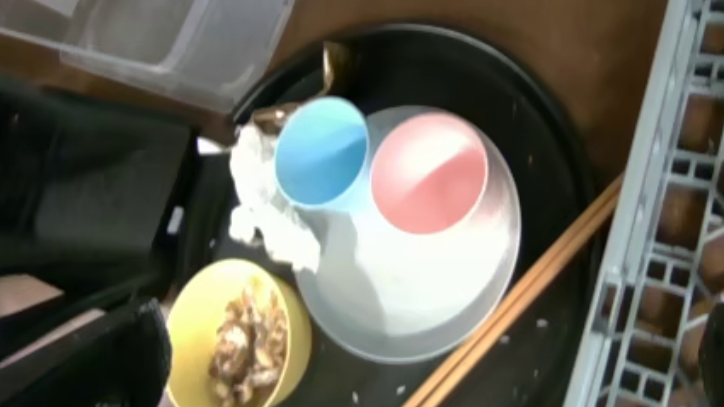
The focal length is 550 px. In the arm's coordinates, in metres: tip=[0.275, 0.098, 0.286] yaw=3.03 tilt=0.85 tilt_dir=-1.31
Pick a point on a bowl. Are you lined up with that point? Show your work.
Bowl: pixel (198, 310)
Where the gripper would land if lowered straight down: (584, 327)
Gap right in the picture ≈ -0.311 m
Gap up in the picture ≈ 0.010 m
Picture right, in the arm's axes = (cos(yaw), sin(yaw)) = (cos(3.03), sin(3.03)) = (-0.994, 0.111)
Picture up, in the arm's axes = (-sin(yaw), cos(yaw)) = (-0.111, -0.994)
Move = gap right × picture right + gap up × picture up = -0.311 × (-0.994, 0.111) + 0.010 × (-0.111, -0.994) = (0.308, -0.044) m
Goal = tip + move = (0.275, 0.098) + (0.308, -0.044) = (0.583, 0.054) m
Distance to move = √(0.308² + (-0.044)²) = 0.311 m
Lined up (within 0.02 m)? 0.311 ≥ 0.02, so no
